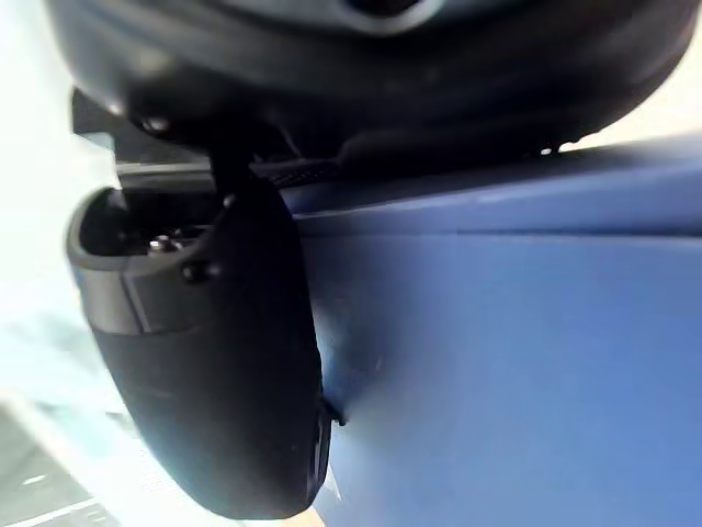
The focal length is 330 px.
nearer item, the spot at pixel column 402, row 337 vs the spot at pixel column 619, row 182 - the spot at pixel column 619, row 182
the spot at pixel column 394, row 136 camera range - 2.1 inches
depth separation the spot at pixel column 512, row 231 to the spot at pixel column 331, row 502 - 4.0 inches
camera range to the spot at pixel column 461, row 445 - 3.0 inches
